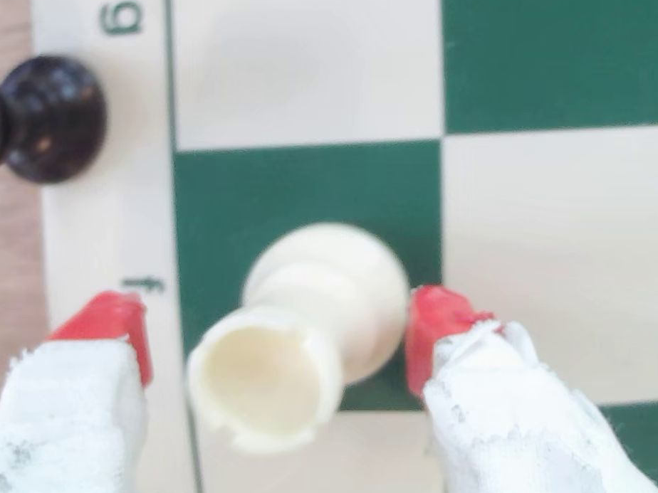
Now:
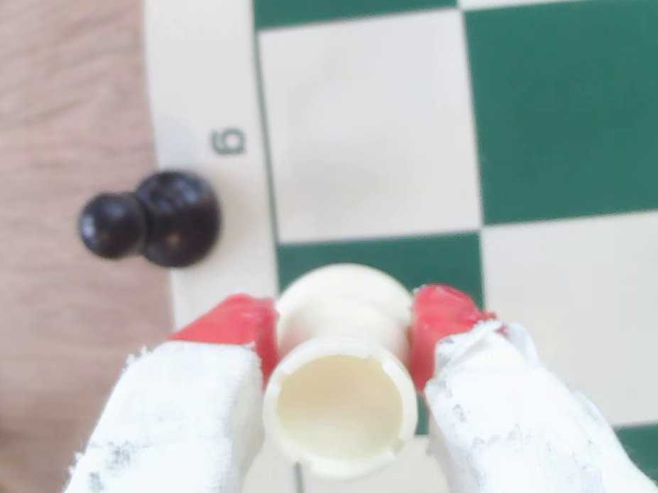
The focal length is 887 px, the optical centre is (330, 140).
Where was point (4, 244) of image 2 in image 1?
out of view
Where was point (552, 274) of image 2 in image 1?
[540, 201]
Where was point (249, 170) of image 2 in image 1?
[146, 54]
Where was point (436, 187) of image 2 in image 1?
[389, 82]
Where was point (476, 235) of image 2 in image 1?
[435, 146]
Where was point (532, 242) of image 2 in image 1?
[508, 157]
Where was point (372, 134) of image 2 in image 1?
[308, 9]
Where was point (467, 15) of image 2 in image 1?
out of view
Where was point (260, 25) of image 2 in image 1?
out of view
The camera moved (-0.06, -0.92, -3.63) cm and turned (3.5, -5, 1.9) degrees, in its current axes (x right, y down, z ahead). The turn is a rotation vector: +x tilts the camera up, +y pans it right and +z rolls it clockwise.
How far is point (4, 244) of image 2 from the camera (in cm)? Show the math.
In image 1: out of view, so can't triangulate
Estimated depth ≈ 17.5 cm
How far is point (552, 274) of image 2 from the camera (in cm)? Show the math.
In image 1: (540, 201)
Lens distortion: too large to triangulate
Estimated depth ≈ 14.5 cm
